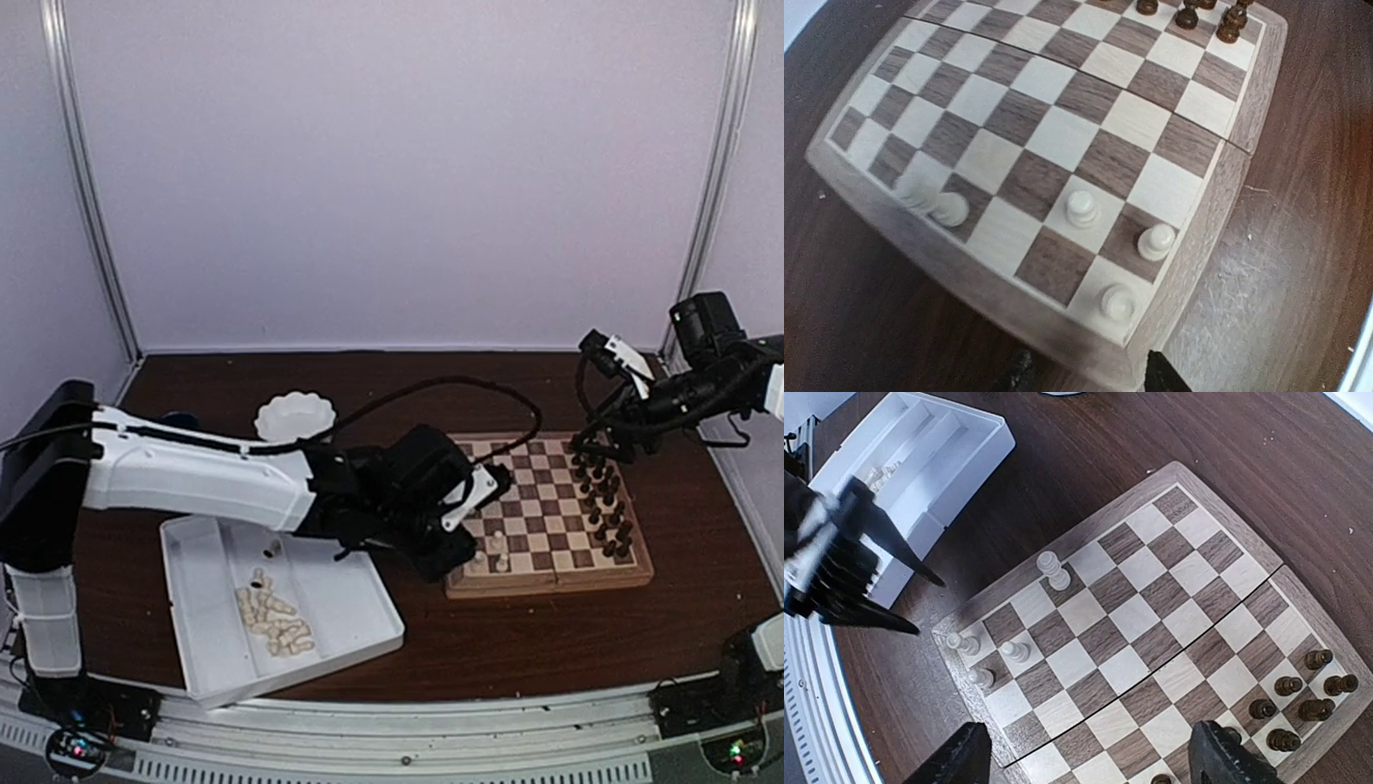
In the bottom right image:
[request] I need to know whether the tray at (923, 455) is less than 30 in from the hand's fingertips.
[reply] yes
